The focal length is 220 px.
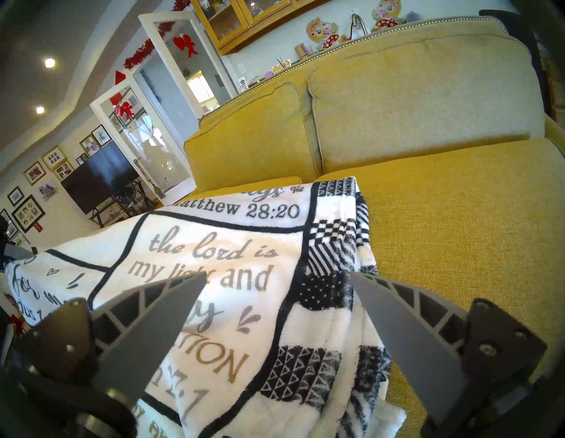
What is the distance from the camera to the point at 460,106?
0.396m

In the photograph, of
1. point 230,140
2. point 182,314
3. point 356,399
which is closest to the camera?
point 182,314

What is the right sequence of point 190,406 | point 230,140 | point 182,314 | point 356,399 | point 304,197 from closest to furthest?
1. point 182,314
2. point 356,399
3. point 190,406
4. point 304,197
5. point 230,140

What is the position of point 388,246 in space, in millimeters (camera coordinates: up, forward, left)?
(-39, 266, -141)

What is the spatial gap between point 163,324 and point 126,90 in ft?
13.151

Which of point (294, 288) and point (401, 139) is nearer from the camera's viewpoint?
point (294, 288)

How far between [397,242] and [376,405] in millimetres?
190

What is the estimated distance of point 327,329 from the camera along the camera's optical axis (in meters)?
0.175

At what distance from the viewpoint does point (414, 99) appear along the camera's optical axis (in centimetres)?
44.7

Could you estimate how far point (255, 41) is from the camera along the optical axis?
6.337 feet

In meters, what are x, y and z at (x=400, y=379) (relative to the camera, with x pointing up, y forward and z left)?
(-0.136, 0.152, -0.102)

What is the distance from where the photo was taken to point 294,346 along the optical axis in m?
0.176

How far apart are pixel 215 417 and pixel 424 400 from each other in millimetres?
157

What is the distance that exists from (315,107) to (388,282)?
648 mm

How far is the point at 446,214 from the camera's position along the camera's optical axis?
0.850 feet

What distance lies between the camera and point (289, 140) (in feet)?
2.207

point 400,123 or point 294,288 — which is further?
point 400,123

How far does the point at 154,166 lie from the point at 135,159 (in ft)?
1.180

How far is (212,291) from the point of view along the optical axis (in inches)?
10.87

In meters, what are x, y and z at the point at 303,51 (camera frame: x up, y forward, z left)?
(1.422, 1.689, -0.214)

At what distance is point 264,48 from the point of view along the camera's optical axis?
1.947 metres

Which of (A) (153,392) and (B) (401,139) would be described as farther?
(B) (401,139)

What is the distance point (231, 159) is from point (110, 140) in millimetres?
4438
